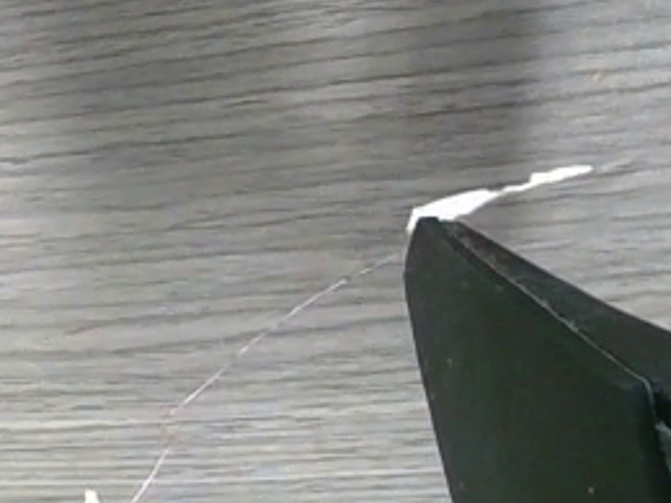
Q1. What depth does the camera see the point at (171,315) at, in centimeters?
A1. Approximately 18.1 cm.

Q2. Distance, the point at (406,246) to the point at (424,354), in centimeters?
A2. The distance is about 2.6 cm.

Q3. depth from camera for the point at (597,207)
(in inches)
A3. Estimated at 6.7 in.

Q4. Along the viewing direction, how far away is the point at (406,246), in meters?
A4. 0.174 m, roughly.

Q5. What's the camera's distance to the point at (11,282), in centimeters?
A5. 17.8 cm from the camera.

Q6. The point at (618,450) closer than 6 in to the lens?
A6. yes

